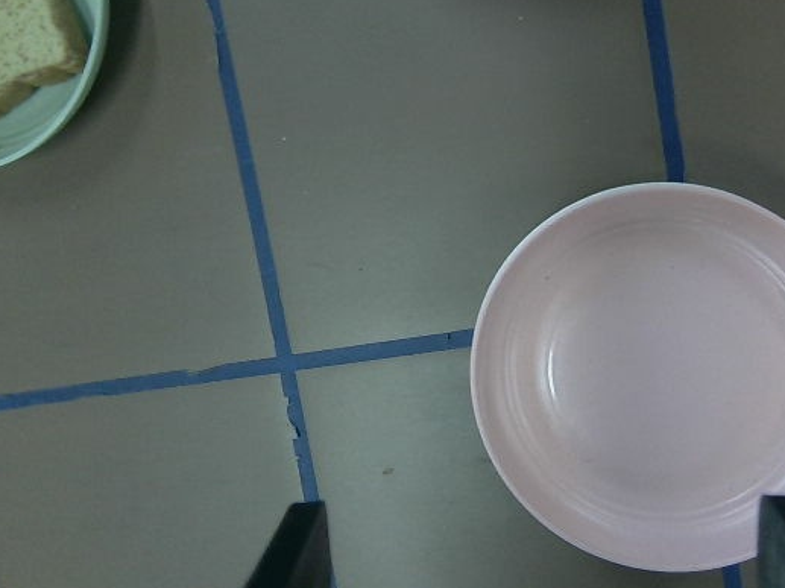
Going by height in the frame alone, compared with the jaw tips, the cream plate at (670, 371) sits higher.
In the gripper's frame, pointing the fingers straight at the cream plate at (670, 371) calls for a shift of 3.5 inches to the right and 1.2 inches down.
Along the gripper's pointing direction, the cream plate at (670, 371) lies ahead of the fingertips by 9.1 inches.
